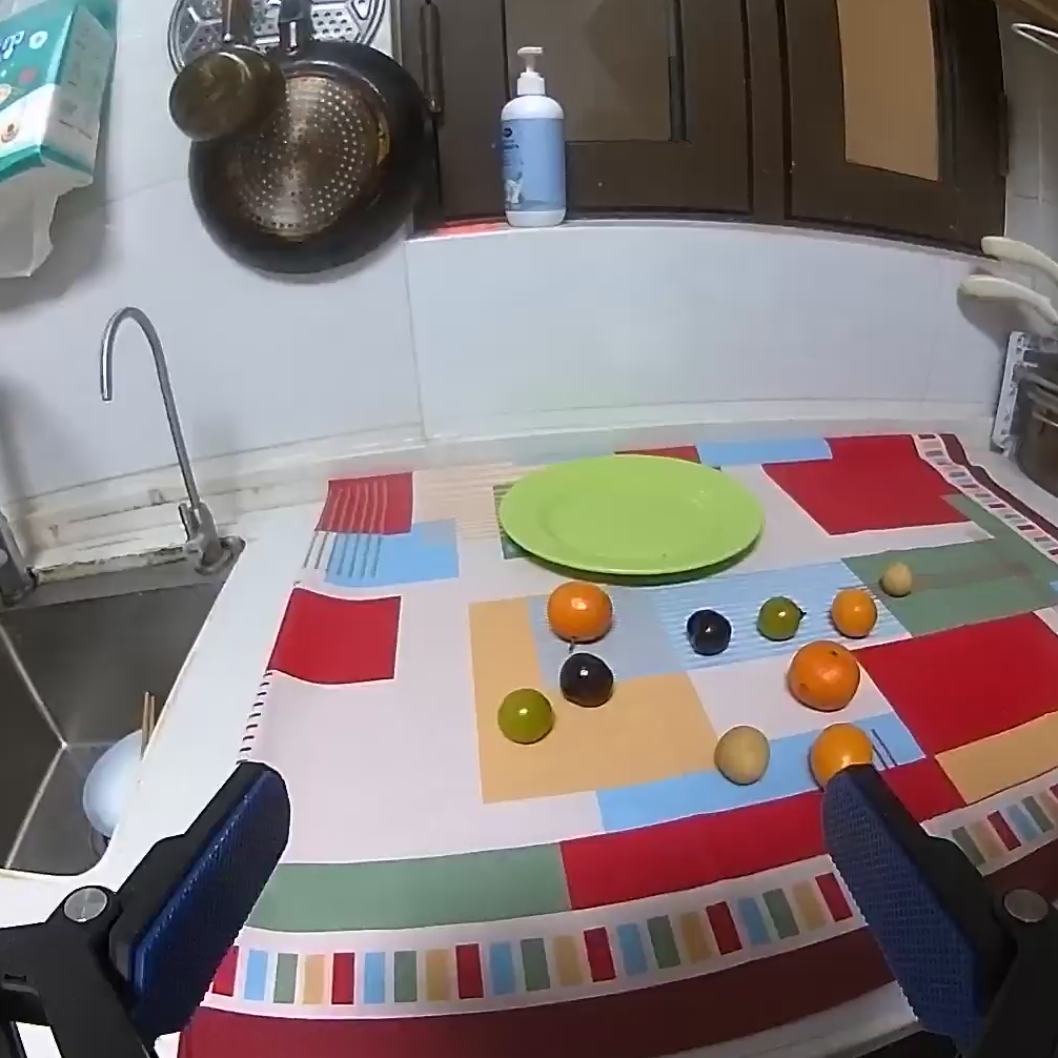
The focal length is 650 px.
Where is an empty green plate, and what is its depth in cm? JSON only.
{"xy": [632, 513], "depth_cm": 55.0}
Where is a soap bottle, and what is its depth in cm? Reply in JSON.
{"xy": [534, 145], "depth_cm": 49.1}
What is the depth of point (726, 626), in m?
0.389
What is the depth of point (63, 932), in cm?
5.5
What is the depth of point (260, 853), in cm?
9.1
